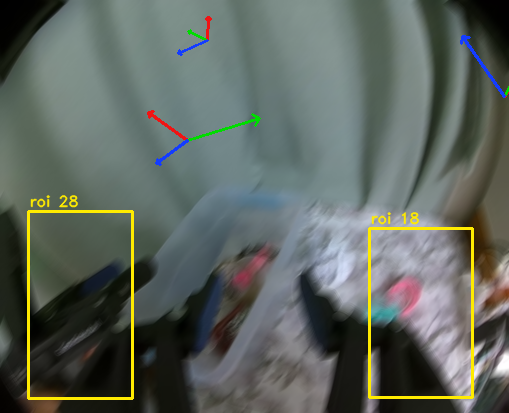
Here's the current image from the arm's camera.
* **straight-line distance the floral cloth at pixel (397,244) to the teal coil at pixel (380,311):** 19 centimeters
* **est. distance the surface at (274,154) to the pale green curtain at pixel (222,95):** 18 centimeters
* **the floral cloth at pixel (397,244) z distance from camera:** 35 centimeters
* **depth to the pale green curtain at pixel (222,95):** 31 centimeters
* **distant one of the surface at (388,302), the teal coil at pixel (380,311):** the surface at (388,302)
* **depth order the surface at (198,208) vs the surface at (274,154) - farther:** the surface at (274,154)
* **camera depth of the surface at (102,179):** 26 centimeters
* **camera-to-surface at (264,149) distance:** 43 centimeters
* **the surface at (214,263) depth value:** 41 centimeters
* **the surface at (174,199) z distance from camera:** 41 centimeters
